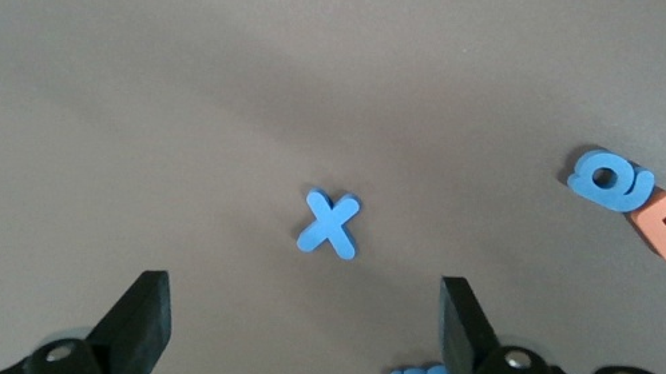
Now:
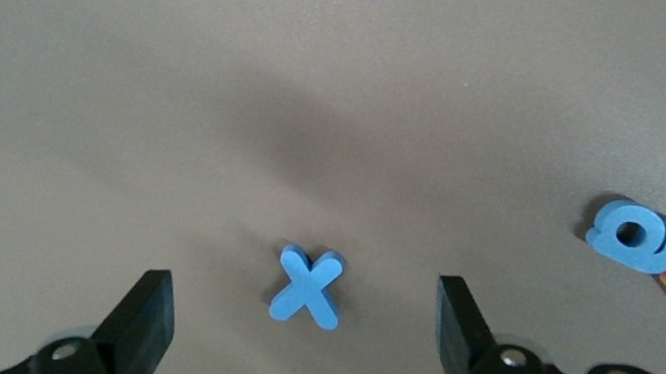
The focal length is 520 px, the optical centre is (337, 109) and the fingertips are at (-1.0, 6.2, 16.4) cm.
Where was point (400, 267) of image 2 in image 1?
[409, 207]
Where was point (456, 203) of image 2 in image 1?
[457, 154]
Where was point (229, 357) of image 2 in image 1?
[261, 283]
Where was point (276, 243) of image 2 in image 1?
[301, 186]
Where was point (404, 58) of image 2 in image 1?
[412, 28]
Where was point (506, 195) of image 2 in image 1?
[499, 146]
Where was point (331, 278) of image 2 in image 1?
[350, 215]
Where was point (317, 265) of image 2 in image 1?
[338, 204]
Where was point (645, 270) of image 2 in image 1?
[616, 209]
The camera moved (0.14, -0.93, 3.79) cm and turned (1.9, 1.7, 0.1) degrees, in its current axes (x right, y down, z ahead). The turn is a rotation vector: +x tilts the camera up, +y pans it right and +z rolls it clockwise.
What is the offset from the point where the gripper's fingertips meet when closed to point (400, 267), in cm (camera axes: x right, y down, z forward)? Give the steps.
Same point in image 1: (409, 207)
Lens distortion: small
Without the rotation = (409, 207) rotated by (-1.9, -1.7, -0.1) degrees = (394, 224)
Disparity in y = 224 − 267 = -43 px
Pixels from centre = 224 − 109 = 115 px
Depth = (focal length × move down − pixels from centre × move ahead) / disparity = (520 × (-0.93) − 115 × 3.79) / (-43) = (-483.6 − 435.85) / (-43) = -919.45 / (-43) = 21.4 cm
Right of the camera = (x − centre x) × depth / focal length = (400 − 337) × 21.4 / 520 = 2.6 cm
Down from the camera = (y − centre y) × depth / focal length = (267 − 109) × 21.4 / 520 = 6.5 cm
Offset = (right, down, depth) − fingertips = (2.6, 6.5, 21.4) − (-1.0, 6.2, 16.4) = (3.6, 0.3, 5.0) cm
Between the fingers? no
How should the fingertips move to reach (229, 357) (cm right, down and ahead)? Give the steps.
Same point in image 1: (261, 283)
Lens distortion: small
Without the rotation = (261, 283) rotated by (-1.9, -1.7, -0.1) degrees = (244, 303)
Disparity in y = 303 − 357 = -54 px
Pixels from centre = 303 − 109 = 194 px
Depth = (focal length × move down − pixels from centre × move ahead) / disparity = (520 × (-0.93) − 194 × 3.79) / (-54) = (-483.6 − 735.26) / (-54) = -1218.86 / (-54) = 22.6 cm
Right of the camera = (x − centre x) × depth / focal length = (229 − 337) × 22.6 / 520 = -4.7 cm
Down from the camera = (y − centre y) × depth / focal length = (357 − 109) × 22.6 / 520 = 10.8 cm
Offset = (right, down, depth) − fingertips = (-4.7, 10.8, 22.6) − (-1.0, 6.2, 16.4) = (-3.7, 4.6, 6.2) cm
Between the fingers? no
